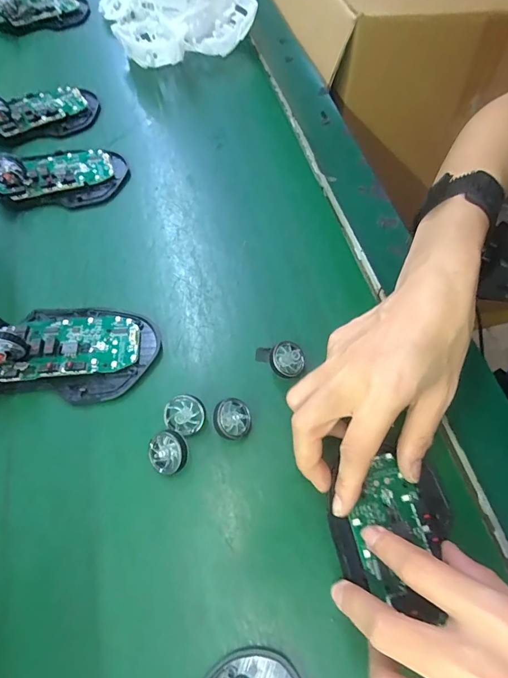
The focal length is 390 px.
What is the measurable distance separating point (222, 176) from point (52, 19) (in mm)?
388

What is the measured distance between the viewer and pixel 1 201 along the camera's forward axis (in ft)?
1.20

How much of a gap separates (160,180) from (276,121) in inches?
6.38

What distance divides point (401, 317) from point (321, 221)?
0.592 feet

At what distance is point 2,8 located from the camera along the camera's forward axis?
55.0 centimetres

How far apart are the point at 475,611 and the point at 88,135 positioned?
0.50 meters

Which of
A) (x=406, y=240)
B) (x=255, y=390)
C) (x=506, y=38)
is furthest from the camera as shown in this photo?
(x=506, y=38)

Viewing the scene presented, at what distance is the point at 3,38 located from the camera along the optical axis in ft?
1.81

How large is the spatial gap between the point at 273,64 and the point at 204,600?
578mm

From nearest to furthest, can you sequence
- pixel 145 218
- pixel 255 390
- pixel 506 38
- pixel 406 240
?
pixel 255 390
pixel 406 240
pixel 145 218
pixel 506 38

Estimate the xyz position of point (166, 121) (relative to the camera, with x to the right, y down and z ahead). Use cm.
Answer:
(-9.4, -23.9, 44.9)

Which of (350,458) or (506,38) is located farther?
(506,38)

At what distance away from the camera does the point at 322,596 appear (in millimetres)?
210

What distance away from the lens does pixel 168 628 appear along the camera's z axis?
20.8 centimetres

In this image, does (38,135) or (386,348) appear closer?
(386,348)

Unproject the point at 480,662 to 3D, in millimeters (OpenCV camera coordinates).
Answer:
(88, 125, 138)

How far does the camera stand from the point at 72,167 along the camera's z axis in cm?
38.6

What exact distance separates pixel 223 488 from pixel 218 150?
0.34m

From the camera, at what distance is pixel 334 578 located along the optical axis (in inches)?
8.39

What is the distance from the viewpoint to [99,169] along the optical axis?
389 mm

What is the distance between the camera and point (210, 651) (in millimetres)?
199

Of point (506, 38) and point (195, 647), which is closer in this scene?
point (195, 647)

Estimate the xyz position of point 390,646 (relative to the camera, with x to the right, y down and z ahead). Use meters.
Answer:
(0.058, 0.132, 0.155)
